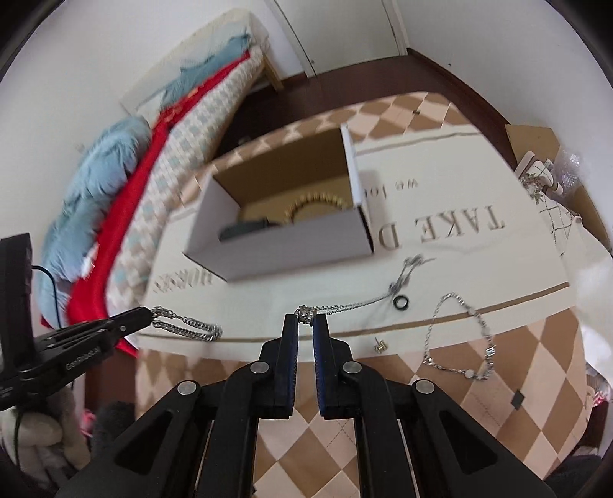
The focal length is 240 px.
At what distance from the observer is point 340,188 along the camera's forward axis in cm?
26.8

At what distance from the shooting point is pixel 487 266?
165 mm

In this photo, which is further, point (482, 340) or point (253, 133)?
point (253, 133)

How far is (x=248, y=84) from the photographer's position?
39.75 inches

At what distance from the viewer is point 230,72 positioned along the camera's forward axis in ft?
3.141

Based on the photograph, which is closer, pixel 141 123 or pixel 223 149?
pixel 141 123

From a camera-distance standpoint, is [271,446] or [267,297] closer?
[271,446]

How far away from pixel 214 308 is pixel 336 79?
6.189ft

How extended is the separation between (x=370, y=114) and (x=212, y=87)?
3.290ft

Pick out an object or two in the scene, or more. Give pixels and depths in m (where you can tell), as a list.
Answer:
- thin chain (356, 305)
- tiny earring (380, 346): 0.176 m
- box (291, 245): 0.204 m
- thin bracelet (460, 337)
- gold bead bracelet (318, 198)
- small silver ring (305, 313)

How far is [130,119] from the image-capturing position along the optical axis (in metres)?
0.806

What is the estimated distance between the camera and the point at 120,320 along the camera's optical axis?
0.152 meters

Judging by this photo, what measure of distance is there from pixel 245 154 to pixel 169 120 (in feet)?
3.456

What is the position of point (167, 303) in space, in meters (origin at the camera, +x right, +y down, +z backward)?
(-0.205, 0.063, -0.307)

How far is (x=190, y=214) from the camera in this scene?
387 millimetres

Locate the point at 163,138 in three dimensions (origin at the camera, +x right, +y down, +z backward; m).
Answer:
(-0.488, -0.421, -0.631)

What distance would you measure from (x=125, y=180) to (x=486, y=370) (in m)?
0.960

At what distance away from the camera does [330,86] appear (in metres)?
1.377
